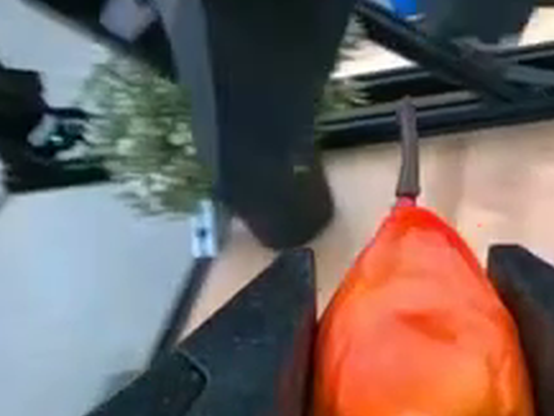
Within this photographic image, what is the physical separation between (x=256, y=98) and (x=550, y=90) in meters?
0.484

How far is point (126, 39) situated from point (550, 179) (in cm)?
40.3

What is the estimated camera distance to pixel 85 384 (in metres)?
1.837

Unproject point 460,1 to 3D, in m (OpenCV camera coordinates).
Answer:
(0.023, -0.026, 0.101)

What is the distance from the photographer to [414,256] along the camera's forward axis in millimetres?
95

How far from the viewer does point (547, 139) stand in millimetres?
576

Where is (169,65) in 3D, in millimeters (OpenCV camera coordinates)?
(-28, -38, 218)

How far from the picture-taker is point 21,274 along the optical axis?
7.465 feet

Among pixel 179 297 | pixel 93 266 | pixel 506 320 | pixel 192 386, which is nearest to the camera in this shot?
pixel 192 386

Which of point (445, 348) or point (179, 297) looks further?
point (179, 297)

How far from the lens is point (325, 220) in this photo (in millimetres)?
595

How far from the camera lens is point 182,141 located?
1.570 ft

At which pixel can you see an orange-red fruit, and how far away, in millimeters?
(419, 361), 87 millimeters

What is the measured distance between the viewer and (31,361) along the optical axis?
1.978 meters

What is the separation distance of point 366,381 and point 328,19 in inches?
4.13

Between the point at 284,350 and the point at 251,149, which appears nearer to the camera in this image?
the point at 284,350

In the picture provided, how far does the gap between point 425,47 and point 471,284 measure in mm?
506

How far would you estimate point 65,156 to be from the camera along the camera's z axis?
799 millimetres
